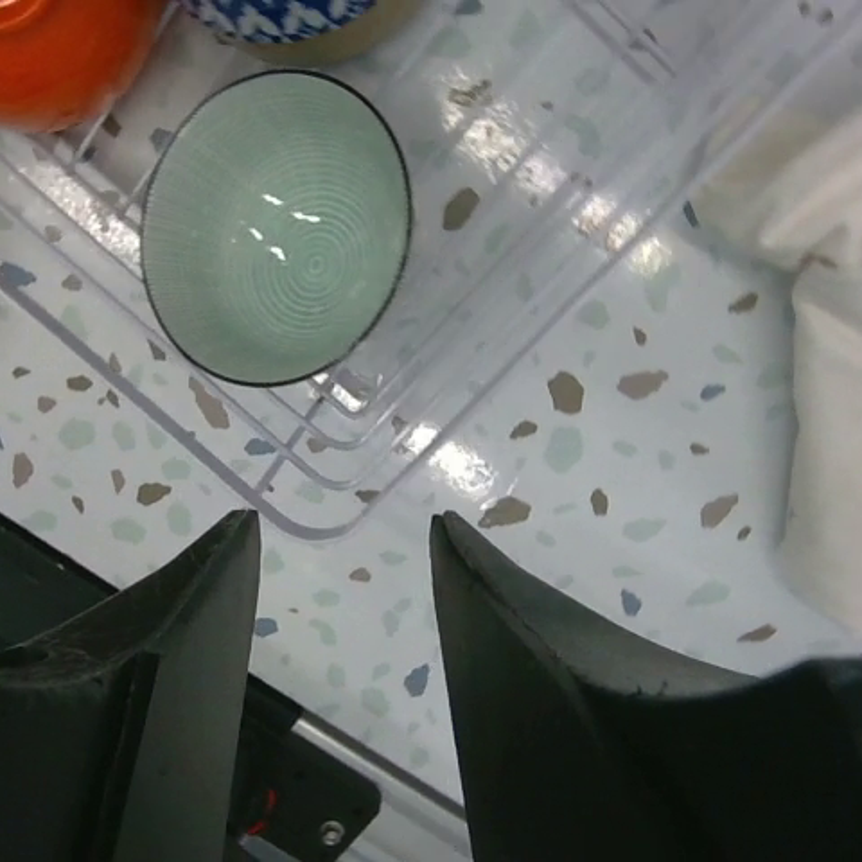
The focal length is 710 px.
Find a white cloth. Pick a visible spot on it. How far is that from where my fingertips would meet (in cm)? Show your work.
Where the fingertips would meet: pixel (341, 527), depth ≈ 14.9 cm
White cloth: pixel (814, 196), depth ≈ 24.5 cm
Forward = object depth - fingertip depth = 24.5 - 14.9 = 9.6 cm
Right of the fingertips ≈ 16.5 cm
Down from the fingertips ≈ -10.4 cm
Straight-line distance = √(forward² + right² + down²) = √(9.6² + 16.5² + (-10.4)²) = 21.7 cm
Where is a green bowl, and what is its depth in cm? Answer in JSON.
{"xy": [275, 205], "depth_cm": 29.1}
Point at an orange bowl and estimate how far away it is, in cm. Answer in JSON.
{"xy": [24, 63], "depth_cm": 24.3}
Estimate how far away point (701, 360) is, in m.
0.321
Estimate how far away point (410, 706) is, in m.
0.394
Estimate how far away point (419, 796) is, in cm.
40.9
